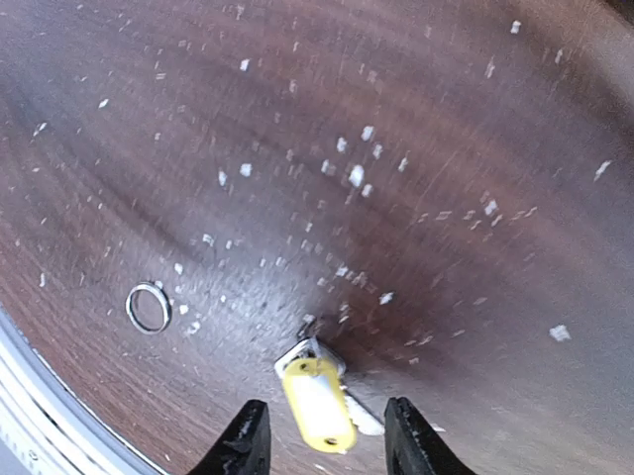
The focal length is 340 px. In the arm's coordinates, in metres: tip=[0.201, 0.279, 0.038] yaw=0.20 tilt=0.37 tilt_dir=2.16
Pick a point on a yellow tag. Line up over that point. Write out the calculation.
Yellow tag: pixel (311, 385)
Going straight down, the gripper lands at: (335, 379)
Error right in the image ~ -0.009 m
Error up in the image ~ -0.003 m
Image right, in the arm's axes = (cos(yaw), sin(yaw)) = (cos(0.20), sin(0.20)) = (0.980, 0.199)
Image up, in the arm's axes = (-sin(yaw), cos(yaw)) = (-0.199, 0.980)
Move = error right * image right + error up * image up = -0.009 * (0.980, 0.199) + (-0.003) * (-0.199, 0.980) = (-0.008, -0.005) m
Target = tip + move = (0.201, 0.279) + (-0.008, -0.005) = (0.193, 0.274) m
Distance to move = sqrt((-0.008)**2 + (-0.005)**2) = 0.009 m
Lined up to begin with (within 0.02 m)? 0.009 < 0.02, so yes
